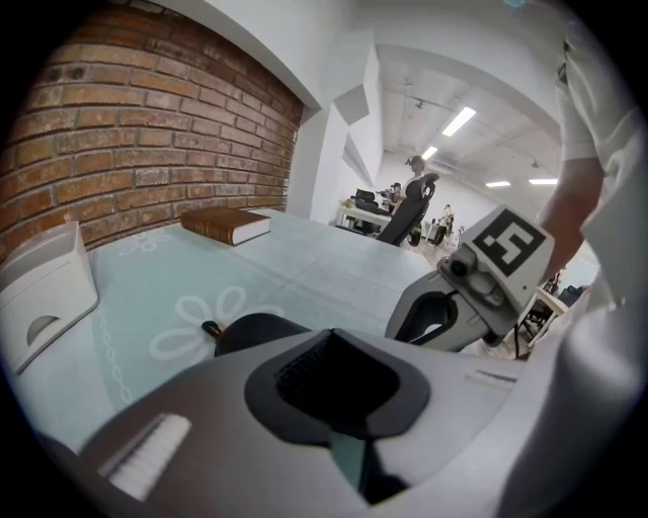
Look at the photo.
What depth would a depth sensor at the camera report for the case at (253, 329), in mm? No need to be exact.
about 106 millimeters
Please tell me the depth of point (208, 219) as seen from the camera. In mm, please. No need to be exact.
about 323 millimeters
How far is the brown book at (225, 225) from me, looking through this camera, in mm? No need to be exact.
about 309 millimeters
